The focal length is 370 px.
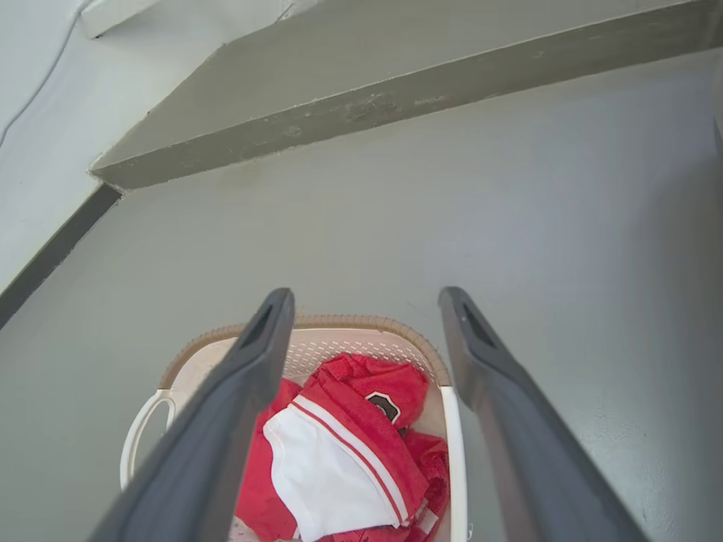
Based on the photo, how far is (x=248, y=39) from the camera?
2.398 feet

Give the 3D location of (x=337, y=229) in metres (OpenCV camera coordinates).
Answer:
(-0.036, -0.062, 0.547)

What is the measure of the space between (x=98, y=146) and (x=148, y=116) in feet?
0.38

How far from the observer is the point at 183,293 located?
23.96 inches

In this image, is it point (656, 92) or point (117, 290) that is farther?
point (117, 290)

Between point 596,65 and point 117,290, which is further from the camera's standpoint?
point 117,290

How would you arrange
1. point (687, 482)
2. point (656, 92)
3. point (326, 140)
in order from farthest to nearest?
point (326, 140) > point (656, 92) > point (687, 482)

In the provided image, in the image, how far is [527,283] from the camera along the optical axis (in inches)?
16.36

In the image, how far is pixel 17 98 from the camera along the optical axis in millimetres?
583

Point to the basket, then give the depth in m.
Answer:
(338, 349), 0.386 m

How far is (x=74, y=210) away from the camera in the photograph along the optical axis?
756 mm

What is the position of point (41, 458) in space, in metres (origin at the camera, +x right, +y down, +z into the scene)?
(-0.529, 0.312, 0.575)

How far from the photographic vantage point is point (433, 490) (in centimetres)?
35.6

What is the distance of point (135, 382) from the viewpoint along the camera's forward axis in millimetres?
565

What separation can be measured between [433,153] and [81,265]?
2.453 feet

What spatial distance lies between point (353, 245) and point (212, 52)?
1.765ft

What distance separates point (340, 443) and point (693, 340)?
342 millimetres

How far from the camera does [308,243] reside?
556 mm
